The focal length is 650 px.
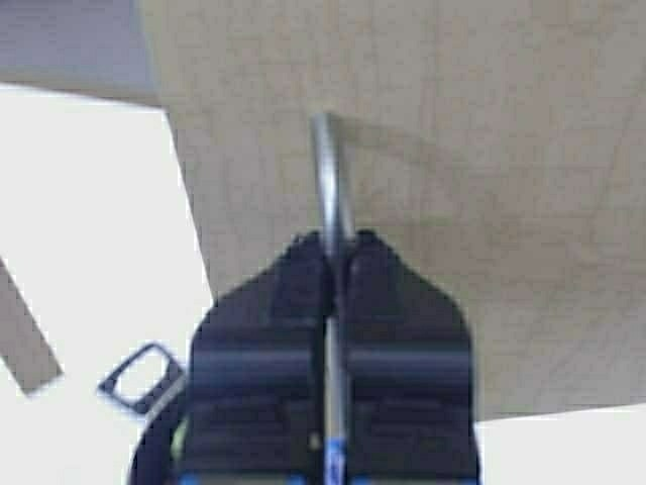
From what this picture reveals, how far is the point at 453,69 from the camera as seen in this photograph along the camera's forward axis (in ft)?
0.573
